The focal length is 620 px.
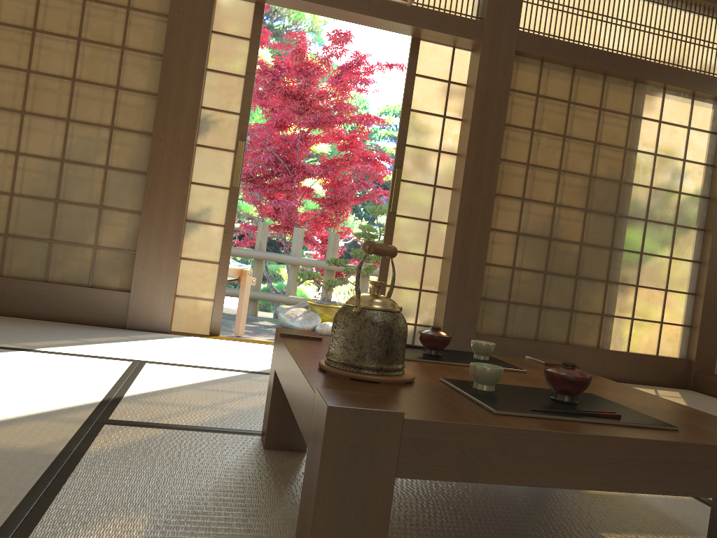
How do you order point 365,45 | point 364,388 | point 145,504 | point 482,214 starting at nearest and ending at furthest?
point 364,388 < point 145,504 < point 482,214 < point 365,45

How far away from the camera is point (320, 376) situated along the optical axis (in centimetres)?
129

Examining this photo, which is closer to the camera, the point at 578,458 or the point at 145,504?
the point at 578,458

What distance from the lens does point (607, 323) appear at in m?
4.64

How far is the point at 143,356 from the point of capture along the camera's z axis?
119 inches

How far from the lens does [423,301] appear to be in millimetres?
4447

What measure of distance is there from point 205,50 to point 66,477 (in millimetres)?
3072

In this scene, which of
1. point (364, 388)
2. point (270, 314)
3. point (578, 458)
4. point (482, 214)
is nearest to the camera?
point (578, 458)

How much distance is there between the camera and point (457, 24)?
4.23 metres

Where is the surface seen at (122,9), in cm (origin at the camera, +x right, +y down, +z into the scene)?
(-147, -161, 385)

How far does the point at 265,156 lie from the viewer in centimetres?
740

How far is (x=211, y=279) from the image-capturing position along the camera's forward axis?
413cm

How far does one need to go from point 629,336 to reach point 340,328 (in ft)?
13.0

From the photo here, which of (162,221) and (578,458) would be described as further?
(162,221)

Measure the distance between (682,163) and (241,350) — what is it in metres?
3.58

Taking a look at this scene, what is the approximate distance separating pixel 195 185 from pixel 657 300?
3.50 meters

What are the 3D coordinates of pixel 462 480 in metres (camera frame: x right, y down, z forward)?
(0.18, 0.36, 1.05)

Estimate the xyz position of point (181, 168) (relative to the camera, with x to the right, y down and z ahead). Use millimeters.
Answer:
(-1105, -626, 3867)

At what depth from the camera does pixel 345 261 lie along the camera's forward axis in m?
6.37

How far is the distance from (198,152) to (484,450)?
345cm

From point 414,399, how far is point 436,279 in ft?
10.9

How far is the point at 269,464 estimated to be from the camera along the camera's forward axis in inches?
67.6

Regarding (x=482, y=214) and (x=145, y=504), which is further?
(x=482, y=214)
